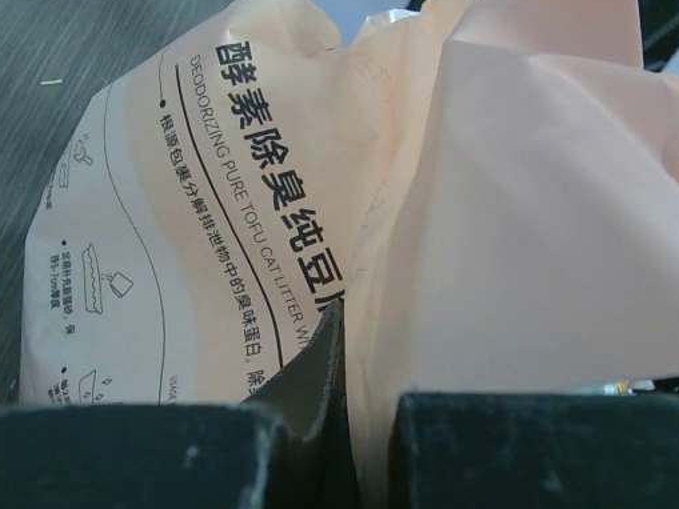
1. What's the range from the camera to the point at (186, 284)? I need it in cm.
16.2
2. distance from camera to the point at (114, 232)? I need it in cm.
17.2
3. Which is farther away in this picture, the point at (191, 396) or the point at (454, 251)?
point at (191, 396)
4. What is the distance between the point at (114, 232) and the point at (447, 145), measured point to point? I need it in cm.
12.1
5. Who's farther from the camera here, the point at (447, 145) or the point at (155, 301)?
point at (155, 301)
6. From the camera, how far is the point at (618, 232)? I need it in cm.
7.6
